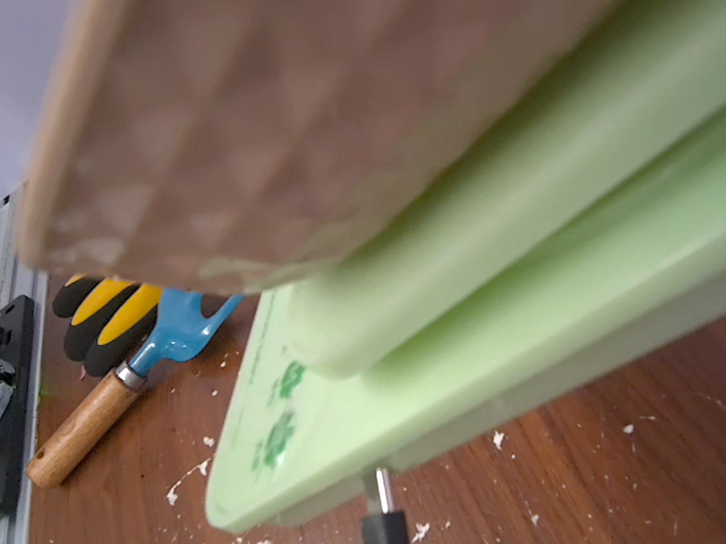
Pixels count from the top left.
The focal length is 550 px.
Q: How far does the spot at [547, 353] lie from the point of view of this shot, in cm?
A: 6.4
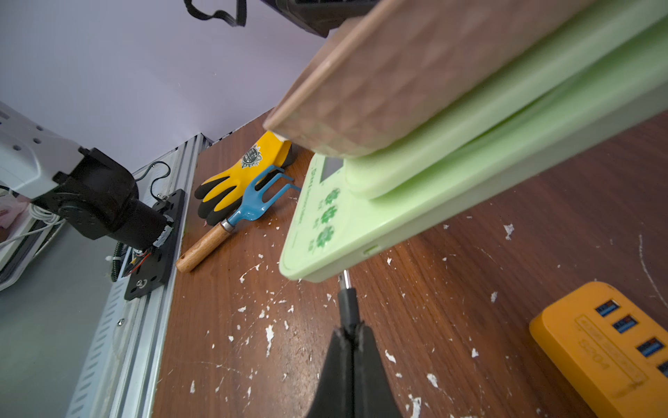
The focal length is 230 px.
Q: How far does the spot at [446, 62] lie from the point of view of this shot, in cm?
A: 6.0
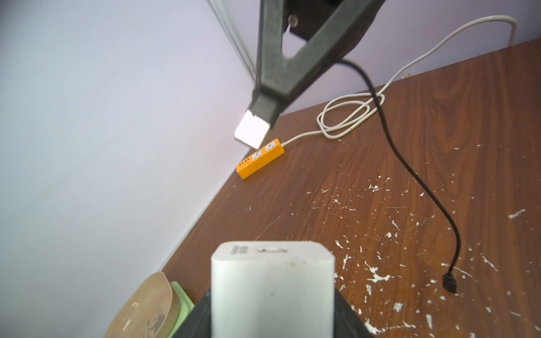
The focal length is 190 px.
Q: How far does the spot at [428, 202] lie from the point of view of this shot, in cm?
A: 27.3
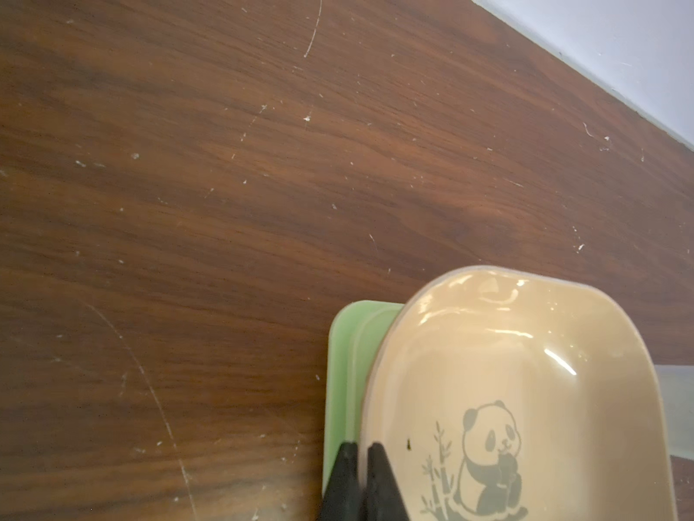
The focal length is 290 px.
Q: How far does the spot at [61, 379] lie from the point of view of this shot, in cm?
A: 11.3
